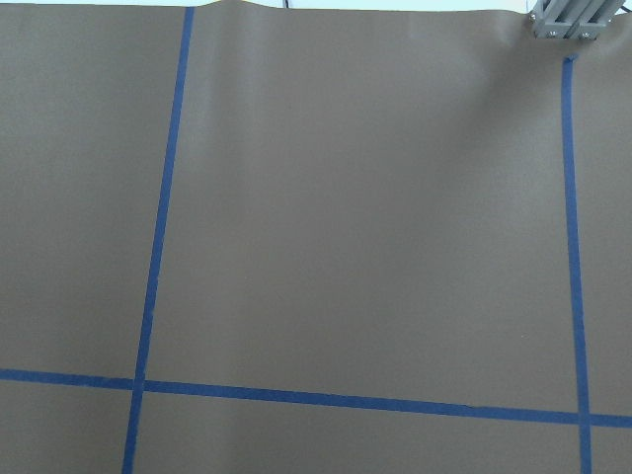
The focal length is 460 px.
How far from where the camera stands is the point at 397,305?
0.429 meters

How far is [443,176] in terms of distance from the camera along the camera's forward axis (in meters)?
0.452

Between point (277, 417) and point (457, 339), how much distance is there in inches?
7.01

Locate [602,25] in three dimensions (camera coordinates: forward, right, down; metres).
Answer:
(0.447, 0.281, -0.210)

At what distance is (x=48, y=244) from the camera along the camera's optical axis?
456 millimetres

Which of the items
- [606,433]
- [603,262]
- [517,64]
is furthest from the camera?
[517,64]

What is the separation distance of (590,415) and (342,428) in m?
0.219

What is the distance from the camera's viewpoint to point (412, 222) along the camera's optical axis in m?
0.444

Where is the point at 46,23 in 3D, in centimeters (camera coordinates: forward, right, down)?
(50.6, -29.9, -24.0)

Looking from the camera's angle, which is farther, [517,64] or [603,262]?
[517,64]

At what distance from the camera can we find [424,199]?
0.448 m

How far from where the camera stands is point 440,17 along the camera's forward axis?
0.485 m

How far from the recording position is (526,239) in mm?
436

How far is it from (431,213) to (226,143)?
0.710 ft

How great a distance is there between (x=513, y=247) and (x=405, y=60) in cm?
22.0

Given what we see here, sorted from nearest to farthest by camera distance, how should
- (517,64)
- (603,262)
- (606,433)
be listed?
(606,433) < (603,262) < (517,64)

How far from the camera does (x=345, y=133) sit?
465 mm

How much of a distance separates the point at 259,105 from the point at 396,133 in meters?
0.144

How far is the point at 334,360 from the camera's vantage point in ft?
1.385

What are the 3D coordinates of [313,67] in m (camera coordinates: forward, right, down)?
(0.481, -0.003, -0.180)

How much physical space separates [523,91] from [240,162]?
0.296 m

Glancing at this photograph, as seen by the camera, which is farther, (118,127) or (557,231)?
(118,127)

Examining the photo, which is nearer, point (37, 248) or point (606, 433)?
point (606, 433)
